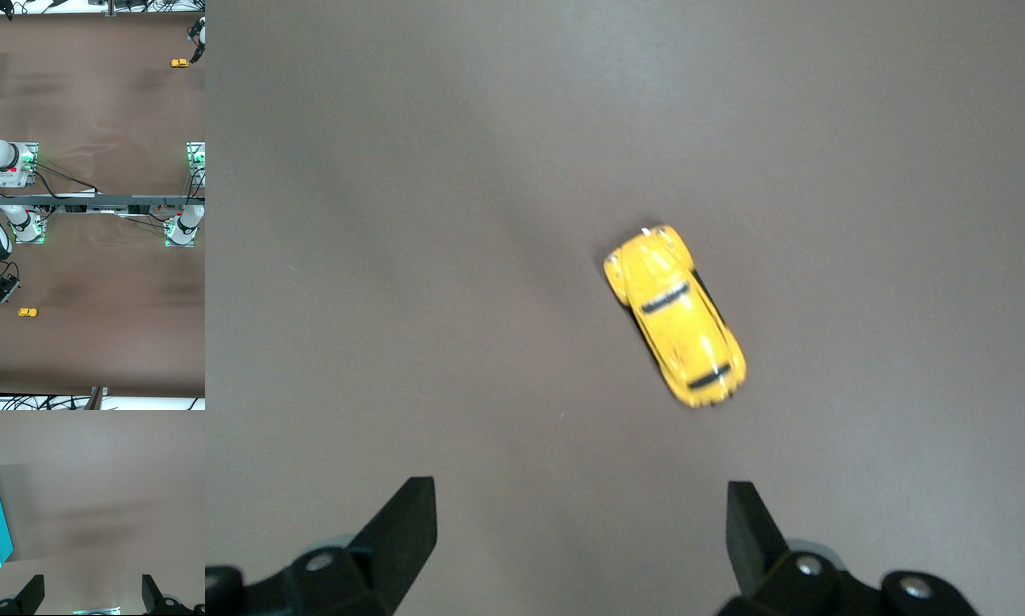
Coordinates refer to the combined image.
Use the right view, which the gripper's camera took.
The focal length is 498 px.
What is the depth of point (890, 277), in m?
0.283
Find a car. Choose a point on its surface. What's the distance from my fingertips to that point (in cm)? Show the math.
Where the fingertips would meet: pixel (585, 491), depth ≈ 16.4 cm
Car: pixel (673, 316), depth ≈ 26.5 cm
Ahead = object depth - fingertip depth = 26.5 - 16.4 = 10.1 cm
Right of the fingertips ≈ 4.0 cm
Down from the fingertips ≈ -5.6 cm
Distance = sqrt(ahead^2 + right^2 + down^2) = sqrt(10.1^2 + 4.0^2 + (-5.6)^2) = 12.2 cm
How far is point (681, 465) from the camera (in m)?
0.301
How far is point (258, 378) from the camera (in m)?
0.311
